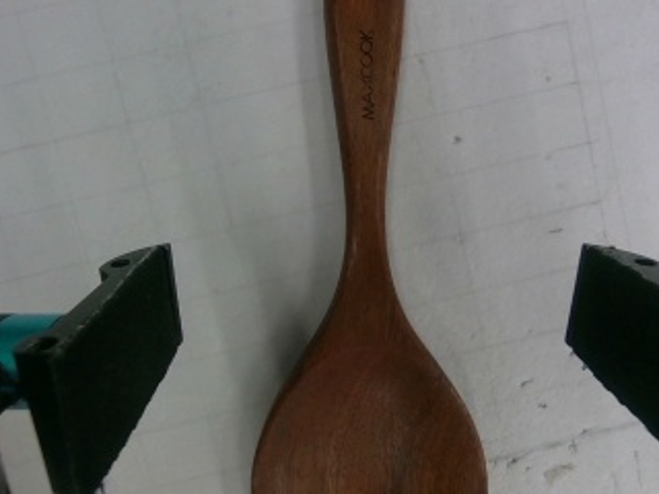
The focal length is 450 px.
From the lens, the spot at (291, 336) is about 14.3 cm away.
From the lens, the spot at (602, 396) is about 15.1 cm away.
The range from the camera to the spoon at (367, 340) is 13.1 cm.
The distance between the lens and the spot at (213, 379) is 14.3 cm.
